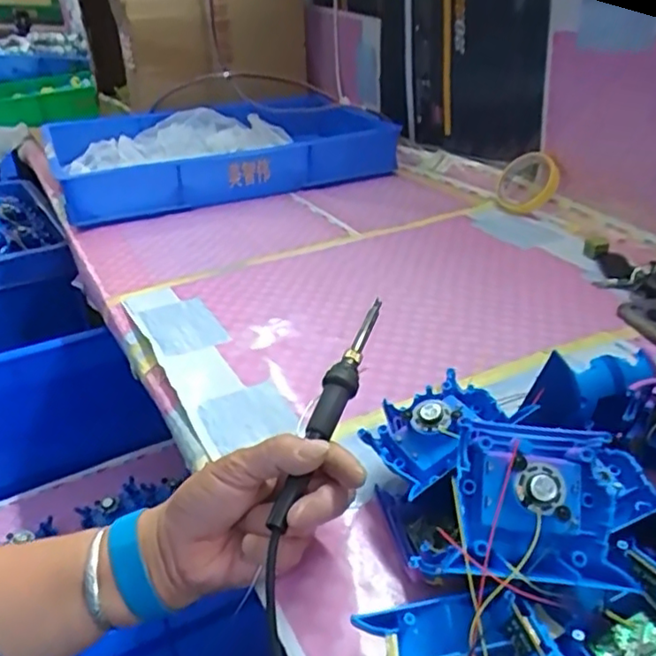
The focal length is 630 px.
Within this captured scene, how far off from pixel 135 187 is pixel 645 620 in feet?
2.712

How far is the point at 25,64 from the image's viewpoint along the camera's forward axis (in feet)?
5.651

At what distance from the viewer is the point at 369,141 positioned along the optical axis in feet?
3.396

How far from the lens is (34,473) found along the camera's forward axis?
35.46 inches

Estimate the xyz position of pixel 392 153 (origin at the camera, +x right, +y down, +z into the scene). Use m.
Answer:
(0.111, -0.297, 1.074)

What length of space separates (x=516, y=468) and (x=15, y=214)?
1.121m

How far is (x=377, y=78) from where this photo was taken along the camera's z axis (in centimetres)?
127.9

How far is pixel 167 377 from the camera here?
0.565 meters

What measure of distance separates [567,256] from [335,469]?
0.493m

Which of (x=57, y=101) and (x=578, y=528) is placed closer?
(x=578, y=528)

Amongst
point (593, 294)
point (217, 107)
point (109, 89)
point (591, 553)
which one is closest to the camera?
point (591, 553)

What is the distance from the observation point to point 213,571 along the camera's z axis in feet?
1.232

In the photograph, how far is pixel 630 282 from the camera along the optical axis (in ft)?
2.160

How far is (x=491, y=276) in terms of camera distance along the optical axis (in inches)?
29.91

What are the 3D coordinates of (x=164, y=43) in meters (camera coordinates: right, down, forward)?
(-0.310, -0.538, 1.195)

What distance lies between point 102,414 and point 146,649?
1.473ft

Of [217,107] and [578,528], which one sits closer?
[578,528]

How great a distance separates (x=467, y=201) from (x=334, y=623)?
710 millimetres

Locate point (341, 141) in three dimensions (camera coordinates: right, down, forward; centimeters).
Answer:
(2.4, -31.9, 108.4)

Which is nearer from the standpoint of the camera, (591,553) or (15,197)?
(591,553)

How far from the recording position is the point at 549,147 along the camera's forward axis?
0.860m

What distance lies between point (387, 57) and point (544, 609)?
1.221 m

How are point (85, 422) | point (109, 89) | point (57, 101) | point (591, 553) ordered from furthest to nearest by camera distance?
point (57, 101) → point (109, 89) → point (85, 422) → point (591, 553)
